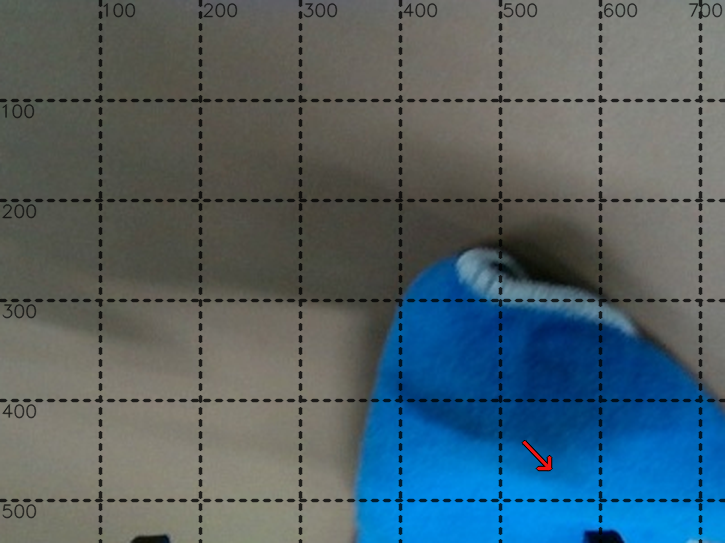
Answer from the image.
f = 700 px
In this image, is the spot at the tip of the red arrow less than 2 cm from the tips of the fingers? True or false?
false

